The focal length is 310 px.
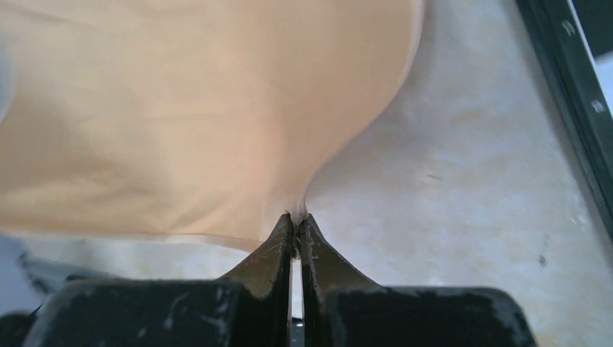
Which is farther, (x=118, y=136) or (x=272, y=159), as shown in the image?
(x=118, y=136)

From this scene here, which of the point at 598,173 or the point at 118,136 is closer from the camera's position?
the point at 598,173

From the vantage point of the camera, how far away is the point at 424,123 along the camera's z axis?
19.0cm

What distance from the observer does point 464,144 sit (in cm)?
18.4

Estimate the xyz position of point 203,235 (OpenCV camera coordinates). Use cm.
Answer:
(-10.8, 6.2, 32.6)

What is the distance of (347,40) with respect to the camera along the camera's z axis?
0.19 metres

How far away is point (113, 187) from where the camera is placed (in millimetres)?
352

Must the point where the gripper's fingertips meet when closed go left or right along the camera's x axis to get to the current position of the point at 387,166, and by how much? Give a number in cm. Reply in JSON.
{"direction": "right", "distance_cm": 5.8}

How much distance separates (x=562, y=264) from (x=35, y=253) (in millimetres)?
823

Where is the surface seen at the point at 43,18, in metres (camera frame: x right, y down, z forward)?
(-0.255, -0.152, 0.299)

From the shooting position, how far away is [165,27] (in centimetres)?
24.3

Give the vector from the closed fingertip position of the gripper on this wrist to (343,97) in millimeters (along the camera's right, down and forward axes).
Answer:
(28, -72, 57)

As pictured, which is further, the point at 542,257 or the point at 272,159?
the point at 272,159

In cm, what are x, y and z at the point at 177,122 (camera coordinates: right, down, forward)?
(-11.5, -4.7, 27.8)

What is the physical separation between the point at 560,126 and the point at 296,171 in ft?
0.55

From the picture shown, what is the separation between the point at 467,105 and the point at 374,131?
5.7 centimetres

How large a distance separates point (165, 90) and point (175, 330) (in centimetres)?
27.8

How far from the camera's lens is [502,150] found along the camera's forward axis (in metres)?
0.17

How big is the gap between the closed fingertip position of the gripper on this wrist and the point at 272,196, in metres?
0.12

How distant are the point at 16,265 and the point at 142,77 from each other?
0.65m

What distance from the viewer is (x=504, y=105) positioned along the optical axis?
168 mm

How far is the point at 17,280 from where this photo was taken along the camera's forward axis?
25.51 inches

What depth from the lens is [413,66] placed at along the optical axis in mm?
182

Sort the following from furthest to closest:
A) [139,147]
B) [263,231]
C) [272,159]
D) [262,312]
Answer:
[139,147], [263,231], [272,159], [262,312]

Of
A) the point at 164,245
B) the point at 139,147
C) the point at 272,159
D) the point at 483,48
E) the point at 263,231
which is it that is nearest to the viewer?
the point at 483,48

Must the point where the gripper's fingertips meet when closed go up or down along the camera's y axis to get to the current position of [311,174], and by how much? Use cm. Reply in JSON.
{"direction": "up", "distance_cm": 2.1}

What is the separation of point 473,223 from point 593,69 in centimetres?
10.0
